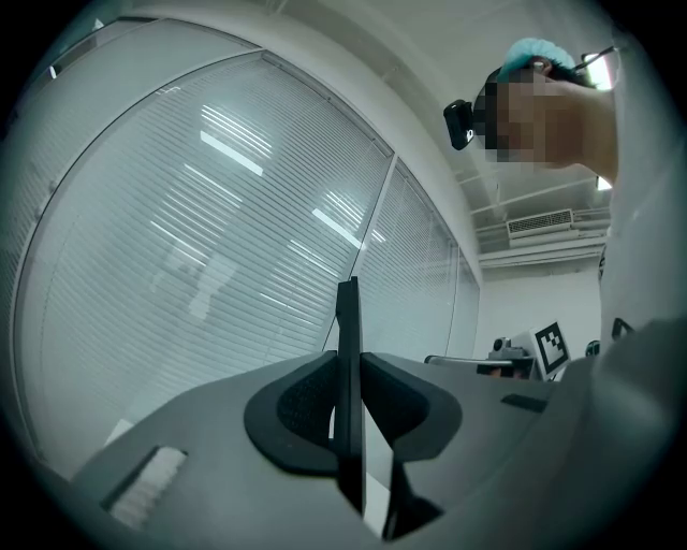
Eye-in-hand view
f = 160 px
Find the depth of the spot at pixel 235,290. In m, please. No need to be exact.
0.40 metres.
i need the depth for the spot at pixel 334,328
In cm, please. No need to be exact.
52 centimetres.
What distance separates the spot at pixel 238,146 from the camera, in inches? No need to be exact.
16 inches.
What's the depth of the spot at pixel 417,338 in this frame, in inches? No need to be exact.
33 inches.
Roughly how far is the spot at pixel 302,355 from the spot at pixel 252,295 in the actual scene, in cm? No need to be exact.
25 centimetres.
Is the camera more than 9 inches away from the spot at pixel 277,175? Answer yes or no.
Yes.
